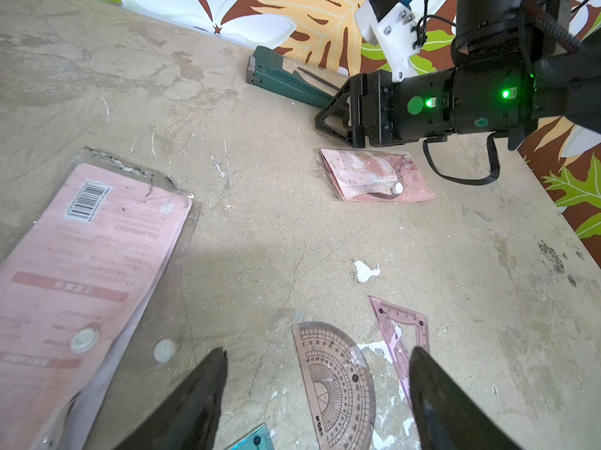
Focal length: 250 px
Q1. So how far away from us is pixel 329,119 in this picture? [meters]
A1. 0.321

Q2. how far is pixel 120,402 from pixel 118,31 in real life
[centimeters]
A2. 33.9

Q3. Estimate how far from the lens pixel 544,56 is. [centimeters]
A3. 15.9

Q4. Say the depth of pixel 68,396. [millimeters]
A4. 146

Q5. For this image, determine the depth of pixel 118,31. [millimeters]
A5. 292

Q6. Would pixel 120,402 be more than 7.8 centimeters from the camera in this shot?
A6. Yep.

